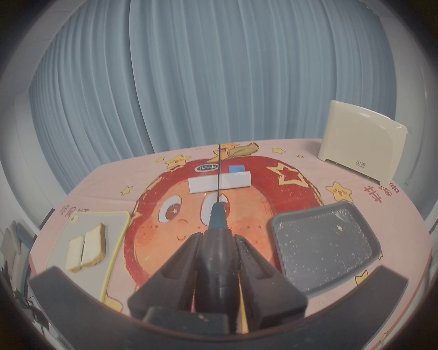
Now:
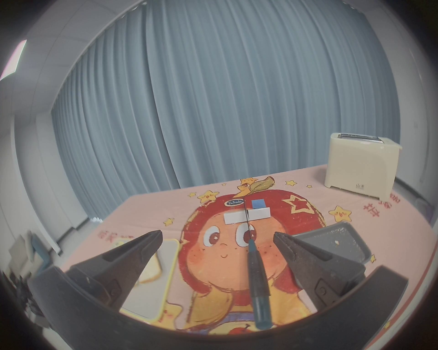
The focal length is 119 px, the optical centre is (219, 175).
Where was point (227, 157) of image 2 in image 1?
[209, 125]
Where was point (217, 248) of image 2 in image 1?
[173, 225]
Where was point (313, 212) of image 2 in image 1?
[306, 185]
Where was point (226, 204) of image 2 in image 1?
[196, 169]
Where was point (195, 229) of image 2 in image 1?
[153, 199]
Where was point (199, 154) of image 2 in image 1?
[178, 121]
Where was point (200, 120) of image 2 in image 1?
[182, 83]
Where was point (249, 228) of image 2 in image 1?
[219, 199]
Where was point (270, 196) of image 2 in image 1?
[252, 163]
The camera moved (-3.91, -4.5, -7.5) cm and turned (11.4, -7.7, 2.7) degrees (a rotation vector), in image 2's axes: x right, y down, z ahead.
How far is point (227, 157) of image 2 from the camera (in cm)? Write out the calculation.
Same point in image 1: (209, 125)
Lens distortion: small
Corrected for the turn = (209, 125) rotated by (-11.4, 7.7, -2.7) degrees = (224, 151)
Parallax in y = 151 - 157 = -6 px, too small to triangulate
Depth by eye: about 98.1 cm
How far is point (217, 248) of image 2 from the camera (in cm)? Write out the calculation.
Same point in image 1: (173, 225)
Lens distortion: too large to triangulate
Depth by eye: about 23.0 cm
